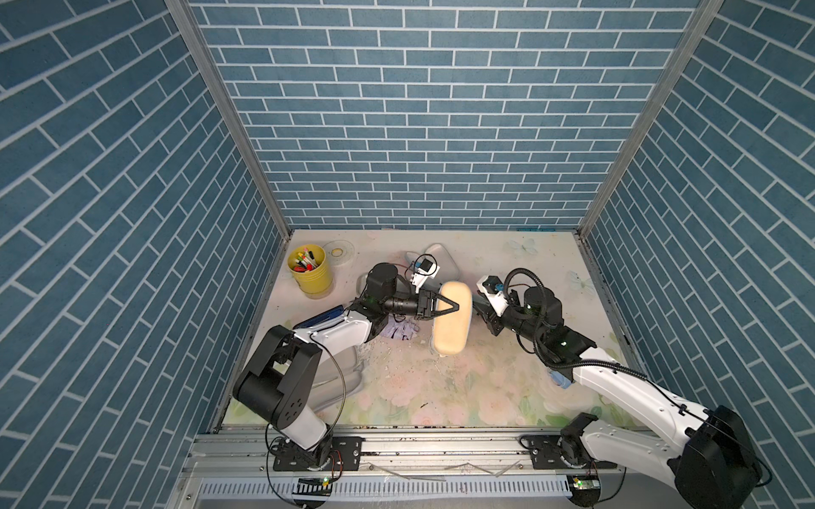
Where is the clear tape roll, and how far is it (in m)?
(338, 253), 1.168 m
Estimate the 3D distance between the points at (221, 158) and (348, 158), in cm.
35.5
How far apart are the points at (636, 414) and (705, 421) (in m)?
0.084
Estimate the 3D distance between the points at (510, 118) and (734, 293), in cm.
68.6
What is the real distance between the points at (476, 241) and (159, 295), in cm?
95.6
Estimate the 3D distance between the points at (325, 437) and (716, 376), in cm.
88.4
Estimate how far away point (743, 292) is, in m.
0.653
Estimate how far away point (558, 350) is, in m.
0.587
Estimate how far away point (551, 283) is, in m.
1.096
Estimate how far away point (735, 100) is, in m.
0.678
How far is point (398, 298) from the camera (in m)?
0.731
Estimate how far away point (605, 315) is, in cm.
101.0
